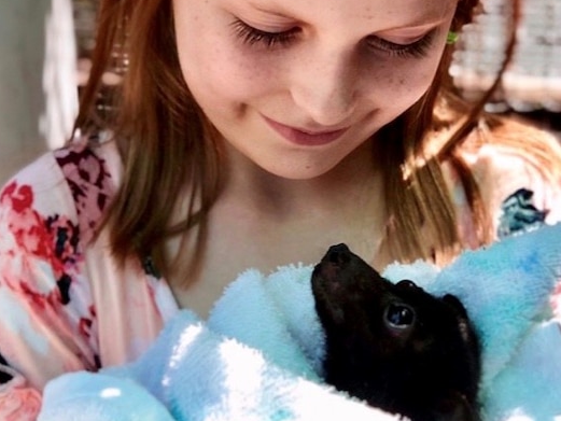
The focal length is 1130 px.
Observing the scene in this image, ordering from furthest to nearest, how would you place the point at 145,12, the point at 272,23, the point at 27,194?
the point at 27,194 → the point at 145,12 → the point at 272,23

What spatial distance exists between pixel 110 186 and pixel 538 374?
1.11 ft

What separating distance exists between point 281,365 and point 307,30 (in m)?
0.17

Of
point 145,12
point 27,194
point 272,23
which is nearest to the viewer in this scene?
point 272,23

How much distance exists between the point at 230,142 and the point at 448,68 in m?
0.16

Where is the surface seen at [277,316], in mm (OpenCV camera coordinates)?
(-2, 56, 606)

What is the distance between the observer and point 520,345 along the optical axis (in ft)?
2.08

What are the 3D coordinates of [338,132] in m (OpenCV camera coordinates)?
(0.03, -0.04, 0.62)

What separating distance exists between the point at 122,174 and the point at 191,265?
13 centimetres

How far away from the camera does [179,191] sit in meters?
0.72

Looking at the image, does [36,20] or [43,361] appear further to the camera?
[36,20]

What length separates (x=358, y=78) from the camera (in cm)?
58

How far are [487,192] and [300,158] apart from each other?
15cm

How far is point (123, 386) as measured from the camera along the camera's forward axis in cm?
68

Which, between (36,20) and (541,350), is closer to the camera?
(541,350)

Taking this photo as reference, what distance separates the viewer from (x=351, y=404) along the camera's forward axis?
1.87 feet

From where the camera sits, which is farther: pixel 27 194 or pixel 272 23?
pixel 27 194

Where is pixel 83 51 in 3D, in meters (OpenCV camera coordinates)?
(-0.22, -0.18, 1.26)

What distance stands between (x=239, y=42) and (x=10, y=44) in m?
0.43

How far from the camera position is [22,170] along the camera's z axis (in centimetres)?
86

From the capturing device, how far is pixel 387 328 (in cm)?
57

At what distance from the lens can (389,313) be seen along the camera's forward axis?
22.3 inches

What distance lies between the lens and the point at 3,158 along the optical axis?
1007mm
